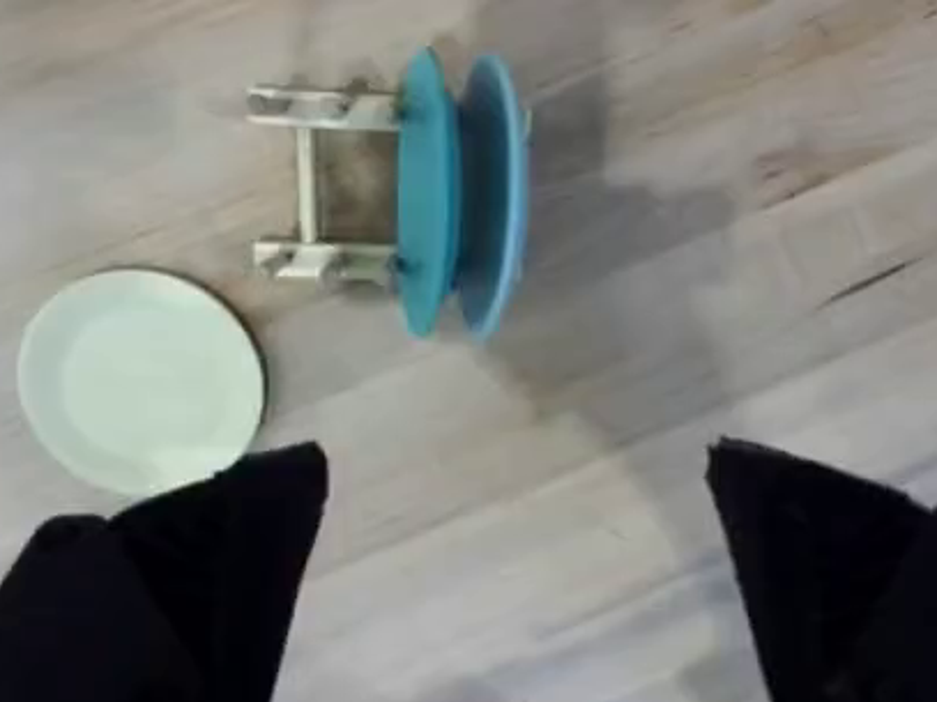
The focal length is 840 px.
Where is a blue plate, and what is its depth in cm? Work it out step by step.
Pixel: (431, 194)
Endpoints: (429, 51), (429, 332)
Size in pixels = 332 - 51 = 281 px
Actual size ≈ 10.6 cm
Depth = focal length × actual size / size in pixels = 840 × 10.6 / 281 = 31.7 cm
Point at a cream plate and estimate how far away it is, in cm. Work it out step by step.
Pixel: (139, 355)
Endpoints: (19, 382), (263, 382)
Size in pixels = 263 - 19 = 244 px
Actual size ≈ 11.7 cm
Depth = focal length × actual size / size in pixels = 840 × 11.7 / 244 = 40.3 cm
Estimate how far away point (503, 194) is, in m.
0.30
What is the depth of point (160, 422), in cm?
42.3
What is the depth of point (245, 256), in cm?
40.6
